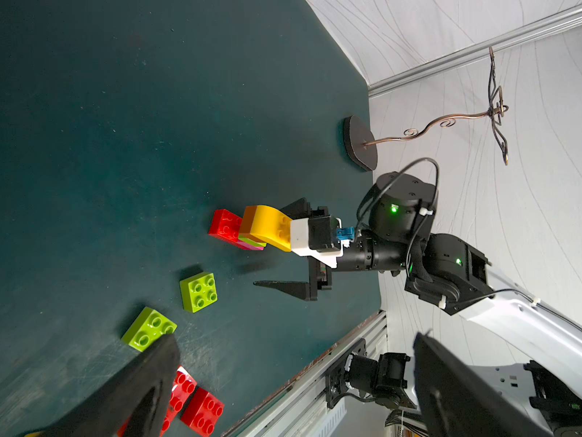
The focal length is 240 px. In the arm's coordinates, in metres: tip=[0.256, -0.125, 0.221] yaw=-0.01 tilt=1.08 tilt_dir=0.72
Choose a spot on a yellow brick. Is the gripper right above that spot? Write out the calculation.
Yellow brick: at (264, 223)
Where the gripper would land: (107, 297)
Gap right in the image ≈ 0.104 m
Gap up in the image ≈ 0.065 m
Image right, in the arm's axes = (cos(yaw), sin(yaw)) = (cos(-0.01), sin(-0.01)) = (1.000, -0.010)
Image up, in the arm's axes = (-sin(yaw), cos(yaw)) = (0.010, 1.000)
Move = gap right * image right + gap up * image up = 0.104 * (1.000, -0.010) + 0.065 * (0.010, 1.000) = (0.105, 0.064) m
Target = tip + move = (0.256, -0.125) + (0.105, 0.064) = (0.361, -0.061) m
Length of the move = sqrt(0.105^2 + 0.064^2) = 0.123 m
Lined up (within 0.02 m)? 0.123 >= 0.02, so no
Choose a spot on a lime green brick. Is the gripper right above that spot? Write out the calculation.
Lime green brick: at (150, 325)
Where the gripper would land: (107, 297)
Gap right in the image ≈ 0.031 m
Gap up in the image ≈ -0.026 m
Image right, in the arm's axes = (cos(yaw), sin(yaw)) = (cos(-0.01), sin(-0.01)) = (1.000, -0.010)
Image up, in the arm's axes = (-sin(yaw), cos(yaw)) = (0.010, 1.000)
Move = gap right * image right + gap up * image up = 0.031 * (1.000, -0.010) + (-0.026) * (0.010, 1.000) = (0.031, -0.026) m
Target = tip + move = (0.256, -0.125) + (0.031, -0.026) = (0.287, -0.151) m
Length of the move = sqrt(0.031^2 + (-0.026)^2) = 0.040 m
Lined up (within 0.02 m)? 0.040 >= 0.02, so no
